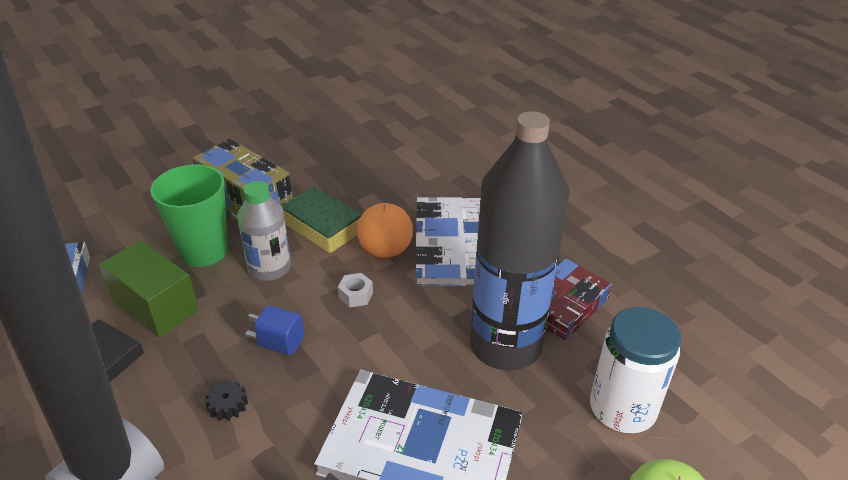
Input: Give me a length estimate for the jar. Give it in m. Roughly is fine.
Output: 0.14
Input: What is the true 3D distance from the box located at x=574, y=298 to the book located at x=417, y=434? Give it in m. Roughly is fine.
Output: 0.27
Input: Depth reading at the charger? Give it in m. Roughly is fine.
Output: 0.85
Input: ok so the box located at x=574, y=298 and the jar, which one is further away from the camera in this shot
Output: box
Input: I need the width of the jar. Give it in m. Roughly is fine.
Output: 0.07
